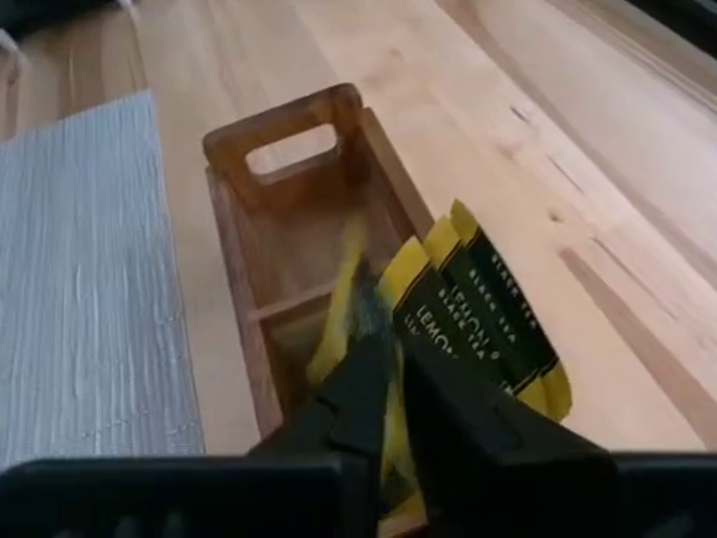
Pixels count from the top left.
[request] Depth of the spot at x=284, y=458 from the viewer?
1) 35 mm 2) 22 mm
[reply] 1
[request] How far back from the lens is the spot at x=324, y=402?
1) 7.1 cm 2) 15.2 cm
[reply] 1
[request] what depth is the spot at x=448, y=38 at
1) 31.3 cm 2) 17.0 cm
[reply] 1
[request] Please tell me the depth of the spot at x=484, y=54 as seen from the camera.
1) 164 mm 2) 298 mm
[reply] 2
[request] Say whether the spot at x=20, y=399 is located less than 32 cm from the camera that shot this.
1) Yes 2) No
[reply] 1
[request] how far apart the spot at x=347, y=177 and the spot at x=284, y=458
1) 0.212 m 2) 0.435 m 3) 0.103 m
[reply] 1
